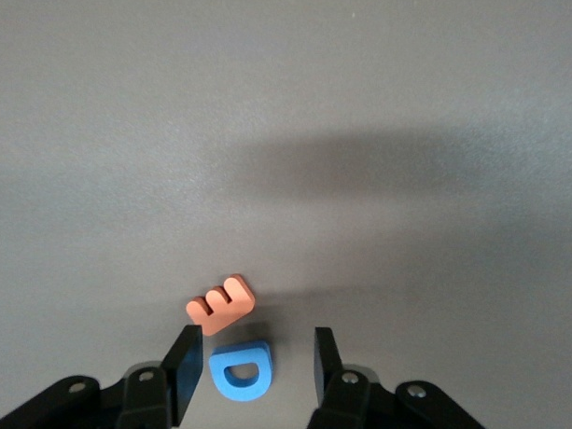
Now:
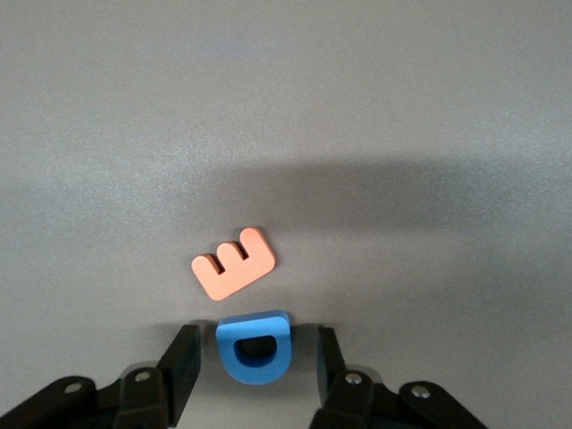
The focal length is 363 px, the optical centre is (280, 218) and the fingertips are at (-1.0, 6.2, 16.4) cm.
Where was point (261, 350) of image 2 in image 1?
[246, 374]
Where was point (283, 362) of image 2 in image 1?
[265, 382]
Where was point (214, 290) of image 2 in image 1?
[205, 327]
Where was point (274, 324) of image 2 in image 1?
[256, 353]
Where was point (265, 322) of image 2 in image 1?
[248, 352]
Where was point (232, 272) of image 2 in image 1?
[219, 314]
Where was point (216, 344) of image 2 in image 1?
[210, 370]
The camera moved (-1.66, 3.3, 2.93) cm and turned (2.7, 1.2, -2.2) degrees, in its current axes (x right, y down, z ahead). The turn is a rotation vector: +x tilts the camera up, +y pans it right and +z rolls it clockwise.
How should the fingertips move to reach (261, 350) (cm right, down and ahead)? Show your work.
Match in image 1: (246, 374)
Lens distortion: small
Corrected for the turn = (246, 374) rotated by (-2.7, -1.2, 2.2) degrees = (231, 393)
Parallax in y = 393 − 350 = 43 px
Pixels from centre = 393 − 218 = 175 px
Depth = (focal length × move down − pixels from centre × move ahead) ÷ parallax = (363 × 3.3 − 175 × 2.93) ÷ 43 = (1197.9 − 512.75) ÷ 43 = 685.15 ÷ 43 = 15.9 cm
Right of the camera = (x − centre x) × depth ÷ focal length = (261 − 280) × 15.9 ÷ 363 = -0.8 cm
Down from the camera = (y − centre y) × depth ÷ focal length = (350 − 218) × 15.9 ÷ 363 = 5.8 cm
From the fingertips = (right, down, depth) − fingertips = (-0.8, 5.8, 15.9) − (-1.0, 6.2, 16.4) = (0.2, -0.4, -0.5) cm
Would the fingertips close on that exact spot? yes
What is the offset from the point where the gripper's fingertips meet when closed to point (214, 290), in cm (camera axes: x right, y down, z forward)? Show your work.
Match in image 1: (205, 327)
Lens distortion: small
Corrected for the turn = (205, 327) rotated by (-2.7, -1.2, 2.2) degrees = (191, 343)
Parallax in y = 343 − 290 = 53 px
Pixels from centre = 343 − 218 = 125 px
Depth = (focal length × move down − pixels from centre × move ahead) ÷ parallax = (363 × 3.3 − 125 × 2.93) ÷ 53 = (1197.9 − 366.25) ÷ 53 = 831.65 ÷ 53 = 15.7 cm
Right of the camera = (x − centre x) × depth ÷ focal length = (214 − 280) × 15.7 ÷ 363 = -2.9 cm
Down from the camera = (y − centre y) × depth ÷ focal length = (290 − 218) × 15.7 ÷ 363 = 3.1 cm
From the fingertips = (right, down, depth) − fingertips = (-2.9, 3.1, 15.7) − (-1.0, 6.2, 16.4) = (-1.9, -3.1, -0.7) cm
Would the fingertips close on that exact spot? no
